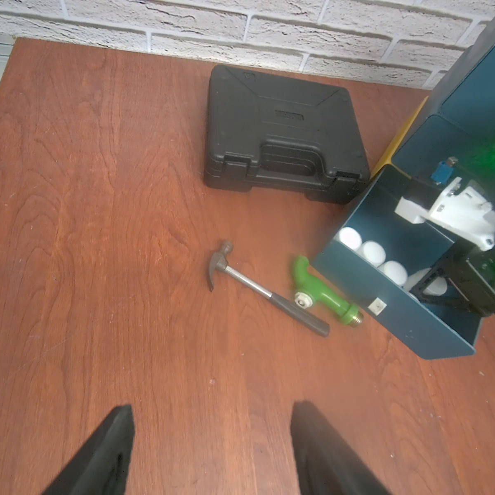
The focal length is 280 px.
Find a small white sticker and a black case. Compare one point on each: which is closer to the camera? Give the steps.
Small white sticker: at (379, 305), depth ~ 33.8 cm
Black case: at (283, 129), depth ~ 39.0 cm
Comparison: 33.8 < 39.0
Closer to the camera: small white sticker
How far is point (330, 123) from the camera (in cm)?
40.8
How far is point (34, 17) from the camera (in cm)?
48.5
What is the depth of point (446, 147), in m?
0.315
